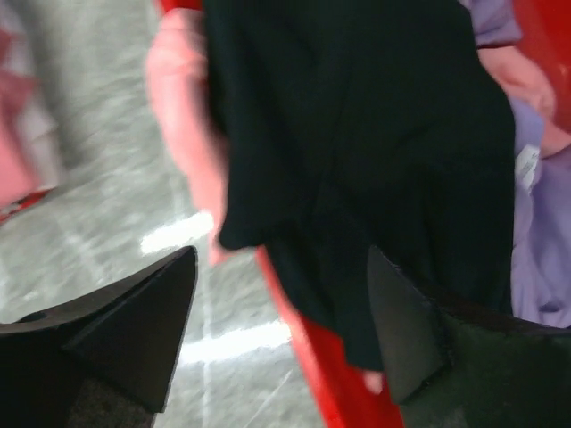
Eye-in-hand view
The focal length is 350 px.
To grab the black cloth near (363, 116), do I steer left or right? right
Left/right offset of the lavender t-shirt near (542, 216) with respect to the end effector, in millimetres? right by 155
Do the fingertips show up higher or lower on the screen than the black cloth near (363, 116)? lower
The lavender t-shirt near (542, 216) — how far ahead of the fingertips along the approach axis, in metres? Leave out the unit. 0.052
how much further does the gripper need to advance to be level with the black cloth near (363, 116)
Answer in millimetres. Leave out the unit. 74
